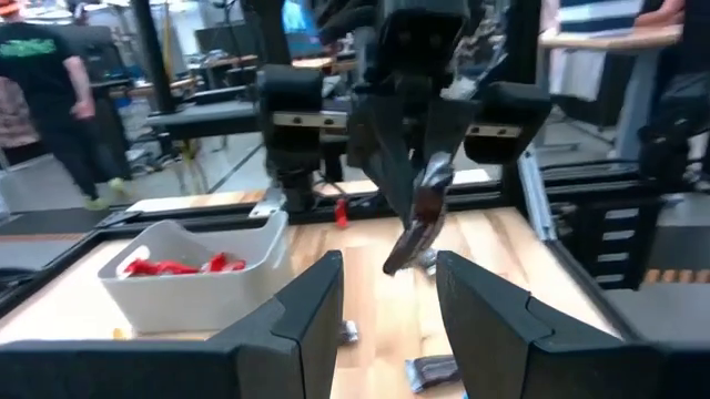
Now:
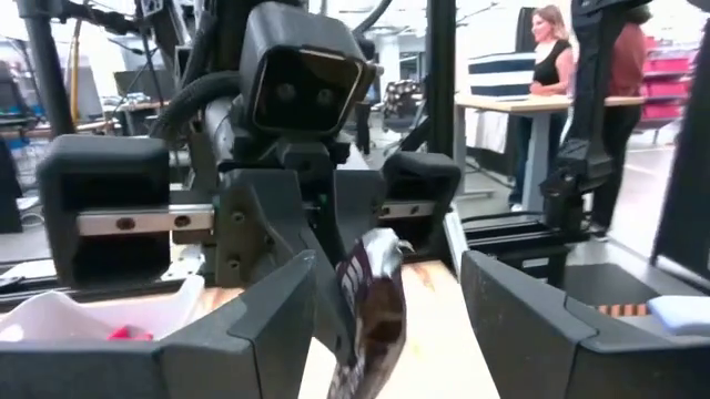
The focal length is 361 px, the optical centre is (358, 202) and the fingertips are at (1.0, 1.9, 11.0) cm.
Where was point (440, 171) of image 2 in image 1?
[530, 103]
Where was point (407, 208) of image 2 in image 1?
[495, 130]
